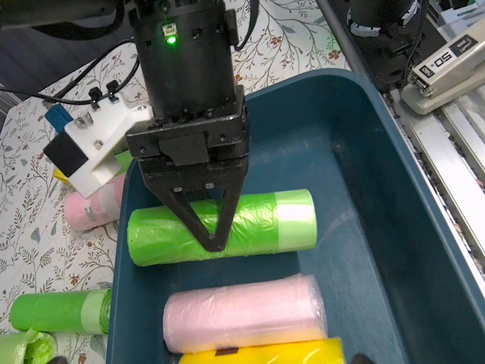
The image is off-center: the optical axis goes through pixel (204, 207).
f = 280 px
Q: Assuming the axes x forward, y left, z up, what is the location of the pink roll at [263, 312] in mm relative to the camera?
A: 206, -42, -71
